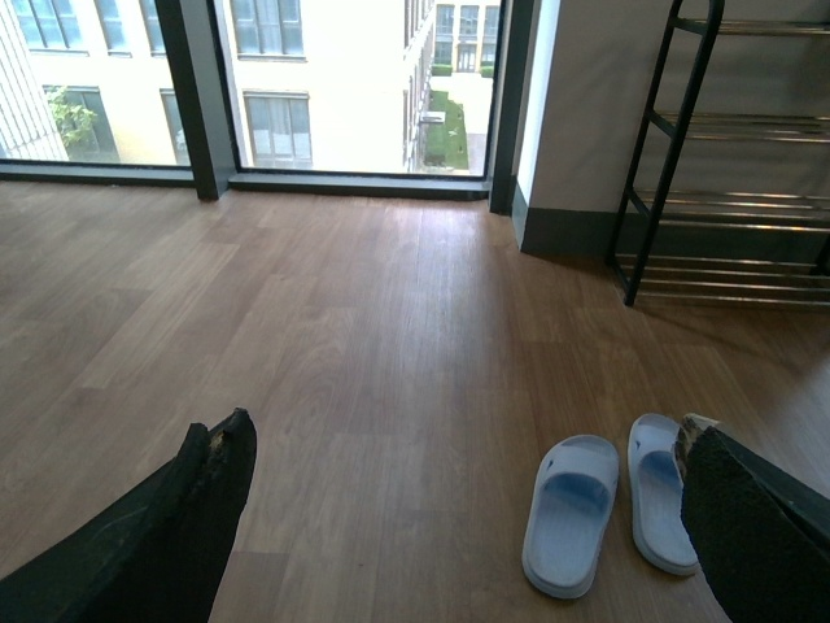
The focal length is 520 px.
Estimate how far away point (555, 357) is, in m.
0.895
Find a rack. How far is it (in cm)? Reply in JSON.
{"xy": [799, 284], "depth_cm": 113.3}
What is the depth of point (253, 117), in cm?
166.6
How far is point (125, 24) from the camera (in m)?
1.530
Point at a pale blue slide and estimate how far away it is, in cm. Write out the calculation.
Position in the image: (575, 489)
Endpoints: (531, 507), (606, 522)
Apparent span = √((606 - 531)² + (522 - 507)²) = 76 px
Actual span ≈ 8.9 cm
Depth = focal length × actual span / apparent span = 520 × 8.9 / 76 = 60.9 cm
